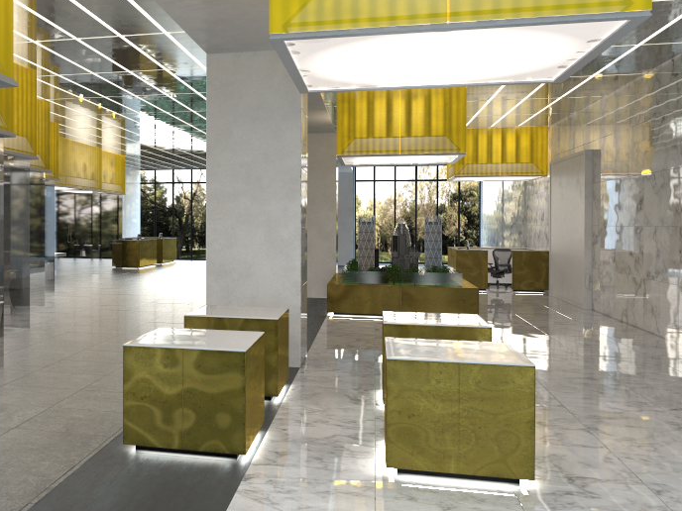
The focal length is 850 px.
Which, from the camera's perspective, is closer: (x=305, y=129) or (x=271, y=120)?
(x=271, y=120)

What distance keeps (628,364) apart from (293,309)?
5.97 metres

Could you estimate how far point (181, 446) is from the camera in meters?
8.64

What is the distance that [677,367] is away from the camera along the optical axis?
1654 cm

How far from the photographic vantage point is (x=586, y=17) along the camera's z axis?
25.5 ft

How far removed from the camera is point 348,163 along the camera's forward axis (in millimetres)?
25346

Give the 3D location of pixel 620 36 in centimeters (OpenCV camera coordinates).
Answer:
(241, -198, 853)

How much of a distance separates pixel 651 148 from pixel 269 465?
15.5 m

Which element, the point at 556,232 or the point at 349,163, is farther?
the point at 556,232

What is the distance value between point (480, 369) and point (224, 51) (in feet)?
26.5

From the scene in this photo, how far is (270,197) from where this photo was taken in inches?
574

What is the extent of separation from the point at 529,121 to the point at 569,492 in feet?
78.6

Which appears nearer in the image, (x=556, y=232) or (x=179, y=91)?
(x=179, y=91)

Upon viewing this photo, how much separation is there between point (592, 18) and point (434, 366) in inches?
131

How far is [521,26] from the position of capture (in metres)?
7.89

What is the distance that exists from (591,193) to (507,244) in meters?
16.3

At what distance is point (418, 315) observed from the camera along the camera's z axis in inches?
494

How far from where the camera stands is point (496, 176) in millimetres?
33047

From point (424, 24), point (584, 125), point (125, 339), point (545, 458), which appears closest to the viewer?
point (424, 24)

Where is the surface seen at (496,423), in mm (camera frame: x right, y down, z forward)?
(1344, 1538, 8516)

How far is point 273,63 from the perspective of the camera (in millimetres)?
14497

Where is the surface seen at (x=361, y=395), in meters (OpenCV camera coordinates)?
(0.23, 1.98, 12.53)

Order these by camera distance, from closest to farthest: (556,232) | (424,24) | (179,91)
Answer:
(424,24)
(179,91)
(556,232)
